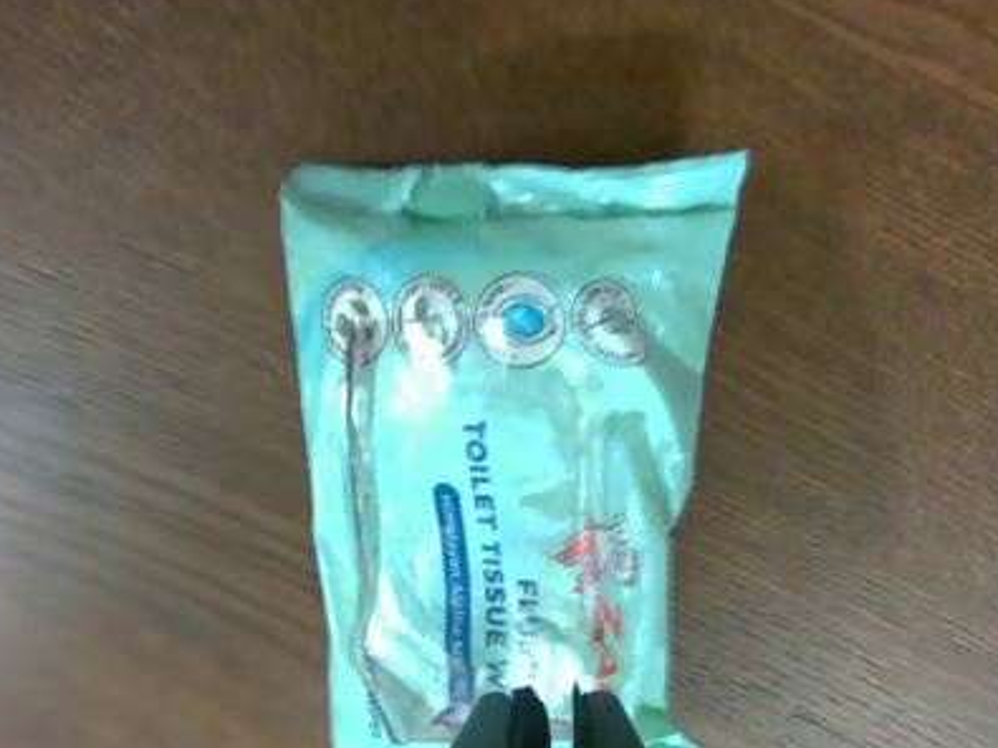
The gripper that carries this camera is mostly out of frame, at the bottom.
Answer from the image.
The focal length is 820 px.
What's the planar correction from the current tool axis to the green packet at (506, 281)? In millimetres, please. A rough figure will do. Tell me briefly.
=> You'd move 5 mm to the left and 41 mm up.
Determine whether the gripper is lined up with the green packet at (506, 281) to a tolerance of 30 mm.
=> No.
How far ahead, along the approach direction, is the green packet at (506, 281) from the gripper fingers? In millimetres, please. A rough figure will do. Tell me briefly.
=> Close to 51 mm.
